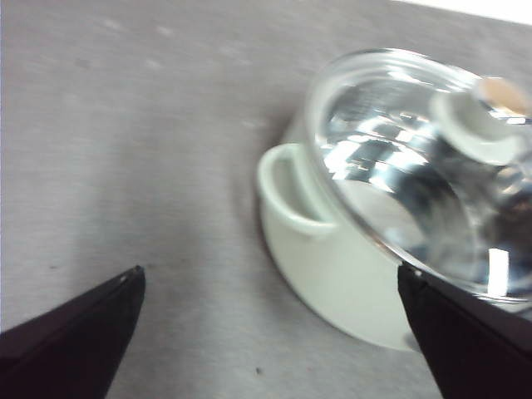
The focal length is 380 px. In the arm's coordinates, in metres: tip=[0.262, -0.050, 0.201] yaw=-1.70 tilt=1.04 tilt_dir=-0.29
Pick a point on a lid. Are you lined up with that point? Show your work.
Lid: at (421, 147)
Where the gripper would land if lowered straight down: (205, 391)
Offset right in the image ~ 0.190 m
Offset up in the image ~ 0.219 m
Image right, in the arm's axes = (cos(yaw), sin(yaw)) = (cos(-1.70), sin(-1.70)) = (-0.129, -0.992)
Image up, in the arm's axes = (-sin(yaw), cos(yaw)) = (0.992, -0.129)
Move = offset right * image right + offset up * image up = 0.190 * (-0.129, -0.992) + 0.219 * (0.992, -0.129) = (0.193, -0.217) m
Target = tip + move = (0.262, -0.050) + (0.193, -0.217) = (0.455, -0.267) m
Distance to move = sqrt(0.193**2 + (-0.217)**2) = 0.290 m
Lined up (within 0.02 m)? 0.290 >= 0.02, so no
